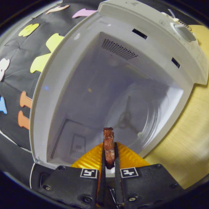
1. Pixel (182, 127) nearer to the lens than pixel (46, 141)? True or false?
False.
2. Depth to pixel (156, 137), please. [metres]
0.16 metres.
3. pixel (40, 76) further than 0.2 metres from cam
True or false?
False.
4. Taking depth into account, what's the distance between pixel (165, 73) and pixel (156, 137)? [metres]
0.14 metres.
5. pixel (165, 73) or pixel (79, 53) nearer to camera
Pixel (79, 53).
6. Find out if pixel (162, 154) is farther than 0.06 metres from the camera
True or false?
True.
